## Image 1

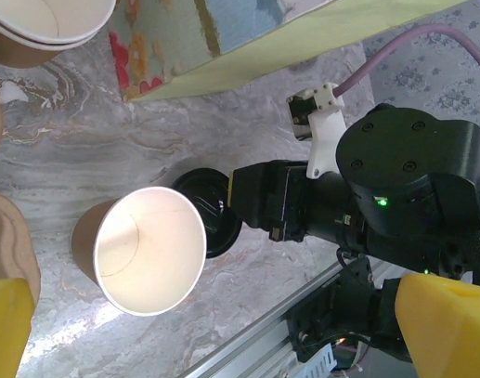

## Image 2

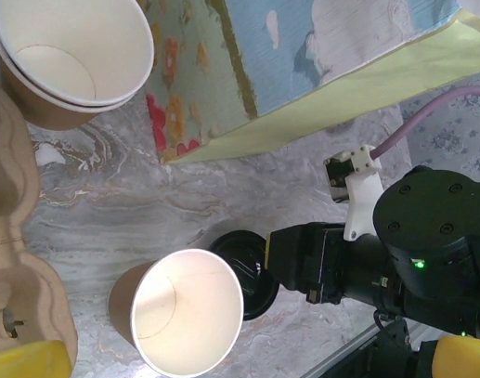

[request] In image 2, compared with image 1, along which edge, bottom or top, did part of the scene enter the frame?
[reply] top
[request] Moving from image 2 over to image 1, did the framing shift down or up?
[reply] down
